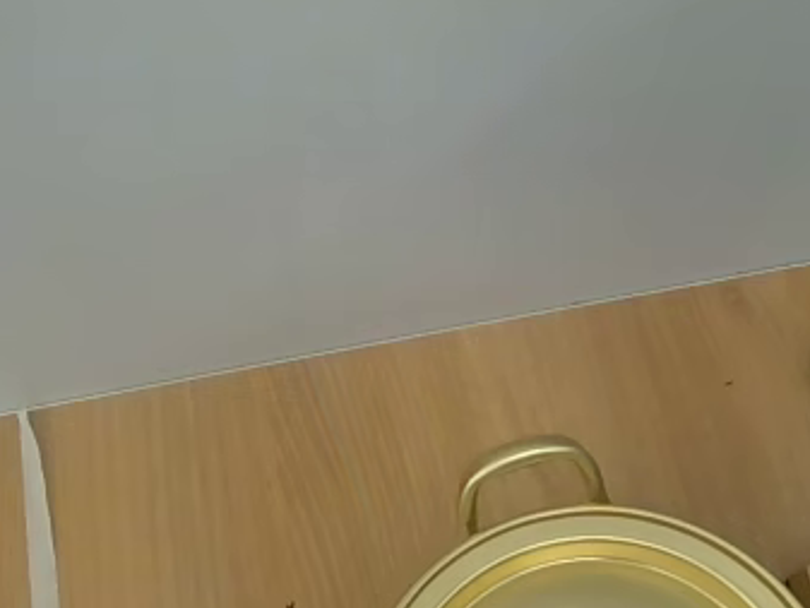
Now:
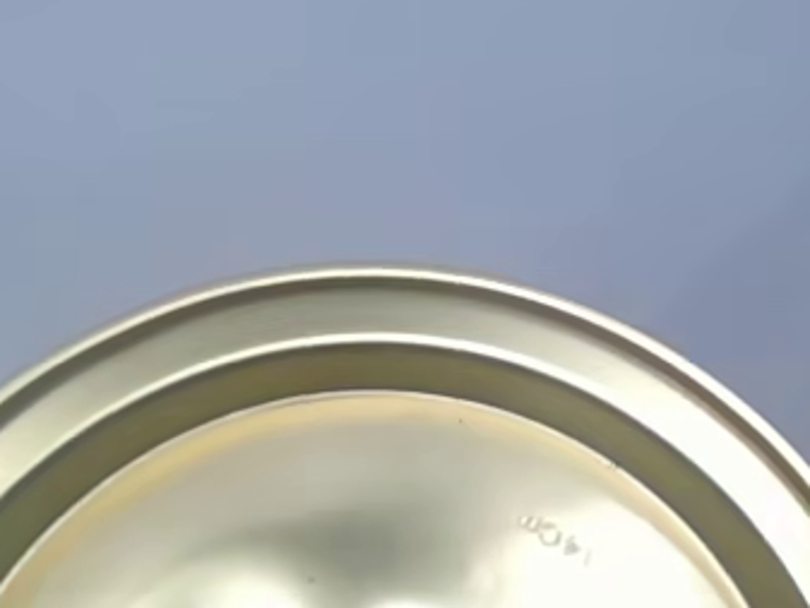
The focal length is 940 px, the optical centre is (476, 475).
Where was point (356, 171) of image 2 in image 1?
out of view
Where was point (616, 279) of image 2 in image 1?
out of view
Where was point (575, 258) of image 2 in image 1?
out of view
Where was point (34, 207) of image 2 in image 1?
out of view
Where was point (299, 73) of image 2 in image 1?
out of view
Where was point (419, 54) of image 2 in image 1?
out of view
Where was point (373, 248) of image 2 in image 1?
out of view
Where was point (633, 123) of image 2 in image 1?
out of view
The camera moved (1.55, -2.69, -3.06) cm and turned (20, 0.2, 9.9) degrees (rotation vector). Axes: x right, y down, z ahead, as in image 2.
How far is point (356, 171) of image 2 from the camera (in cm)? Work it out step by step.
In image 1: out of view, so can't triangulate
Depth ≈ 24.3 cm
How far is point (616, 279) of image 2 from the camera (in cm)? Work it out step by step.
In image 1: out of view, so can't triangulate
Depth ≈ 30.6 cm
